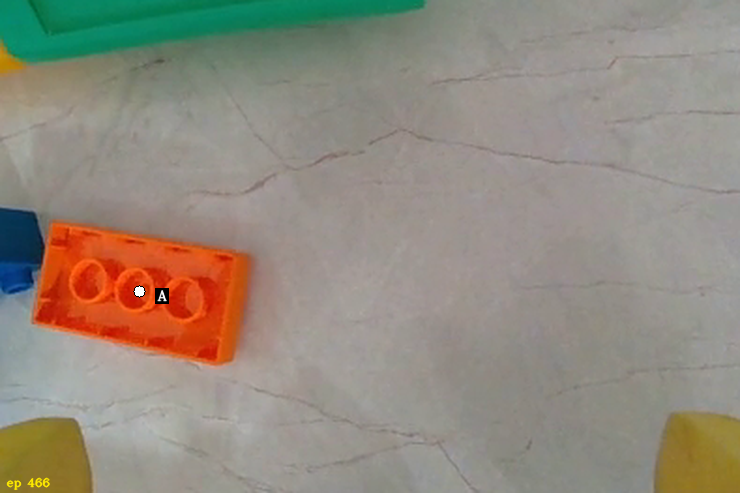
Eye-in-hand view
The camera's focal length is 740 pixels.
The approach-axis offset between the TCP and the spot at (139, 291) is 4.4 inches.
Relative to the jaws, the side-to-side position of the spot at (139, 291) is 2.6 inches left.
